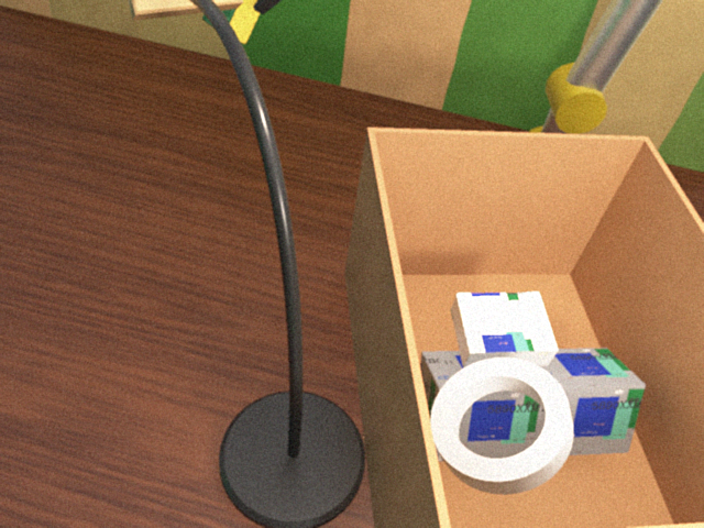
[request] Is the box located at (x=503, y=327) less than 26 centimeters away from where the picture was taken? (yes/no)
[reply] No.
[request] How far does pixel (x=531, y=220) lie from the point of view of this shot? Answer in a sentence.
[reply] I'd say 75.0 centimeters.
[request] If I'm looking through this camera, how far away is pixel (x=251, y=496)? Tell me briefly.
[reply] Somewhere near 58.3 centimeters.
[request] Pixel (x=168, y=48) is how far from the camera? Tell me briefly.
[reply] Looks like 108.5 centimeters.
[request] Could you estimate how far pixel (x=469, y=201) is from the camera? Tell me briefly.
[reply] Approximately 71.7 centimeters.
